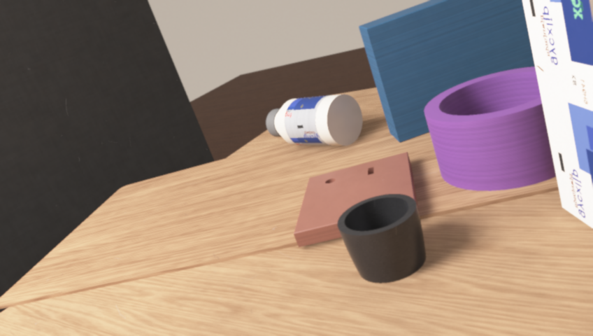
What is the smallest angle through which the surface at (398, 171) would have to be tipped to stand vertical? Approx. 90°.
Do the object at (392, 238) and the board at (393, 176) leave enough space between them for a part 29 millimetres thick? No.
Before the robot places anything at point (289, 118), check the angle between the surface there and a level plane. Approx. 59°.
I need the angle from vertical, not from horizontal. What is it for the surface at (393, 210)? Approx. 3°.
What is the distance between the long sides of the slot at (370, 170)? Approx. 5 millimetres.
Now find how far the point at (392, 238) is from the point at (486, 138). Approx. 97 millimetres.
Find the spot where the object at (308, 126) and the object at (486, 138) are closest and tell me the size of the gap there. Approx. 120 millimetres.
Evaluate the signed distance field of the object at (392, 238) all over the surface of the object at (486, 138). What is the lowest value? Approx. 60 millimetres.
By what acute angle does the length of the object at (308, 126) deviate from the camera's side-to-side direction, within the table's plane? Approx. 46°.
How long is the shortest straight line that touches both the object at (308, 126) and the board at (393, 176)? Approx. 70 millimetres.
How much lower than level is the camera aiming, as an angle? Approx. 19°.
